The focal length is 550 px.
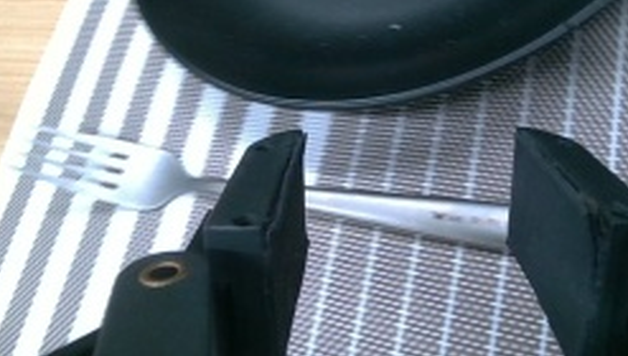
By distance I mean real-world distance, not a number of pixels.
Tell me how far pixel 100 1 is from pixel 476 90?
182 mm

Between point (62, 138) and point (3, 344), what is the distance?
0.081m

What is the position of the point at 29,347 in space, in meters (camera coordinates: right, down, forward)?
(-0.102, 0.060, 0.214)

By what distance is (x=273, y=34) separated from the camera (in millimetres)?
196

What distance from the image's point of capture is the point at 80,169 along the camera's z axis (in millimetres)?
230

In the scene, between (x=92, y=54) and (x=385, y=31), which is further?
(x=92, y=54)

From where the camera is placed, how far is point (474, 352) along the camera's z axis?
0.151 metres

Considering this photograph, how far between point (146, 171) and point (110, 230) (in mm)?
25

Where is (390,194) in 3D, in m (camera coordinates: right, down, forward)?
(0.024, 0.005, 0.170)

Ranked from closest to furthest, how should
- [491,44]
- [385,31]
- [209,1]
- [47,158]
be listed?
[491,44] → [385,31] → [209,1] → [47,158]

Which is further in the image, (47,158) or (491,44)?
(47,158)

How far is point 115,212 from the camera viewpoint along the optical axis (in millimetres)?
217

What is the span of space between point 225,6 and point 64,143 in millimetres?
91

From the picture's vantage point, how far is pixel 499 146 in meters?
0.164

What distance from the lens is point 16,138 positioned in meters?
0.252

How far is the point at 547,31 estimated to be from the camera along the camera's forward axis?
0.456ft

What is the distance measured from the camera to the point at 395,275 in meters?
0.166

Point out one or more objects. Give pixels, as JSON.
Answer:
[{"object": "shiny metal fork", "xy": [207, 186]}]
